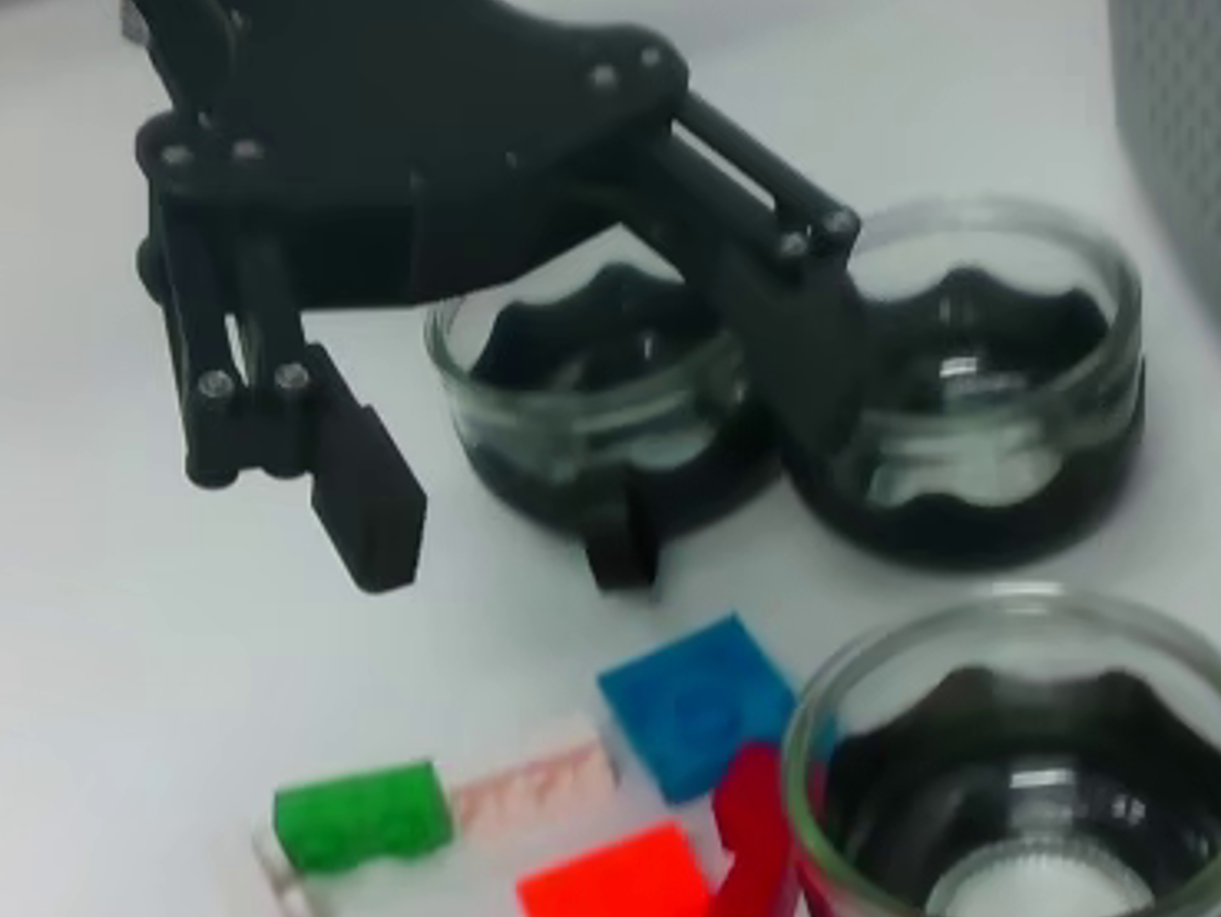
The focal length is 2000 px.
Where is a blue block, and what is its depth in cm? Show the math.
Position in the image: (706, 693)
Opposite edges: (632, 747), (769, 660)
Size in pixels = √((769 − 632)² + (747 − 660)²) = 162 px
Physical size ≈ 3.2 cm
Distance from the camera = focal length × physical size / size in pixels = 2000 × 3.2 / 162 = 39.5 cm
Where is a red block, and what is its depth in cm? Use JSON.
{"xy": [623, 908], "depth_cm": 34.9}
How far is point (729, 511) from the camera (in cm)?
43.2
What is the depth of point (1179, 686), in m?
0.33
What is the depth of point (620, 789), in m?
0.38
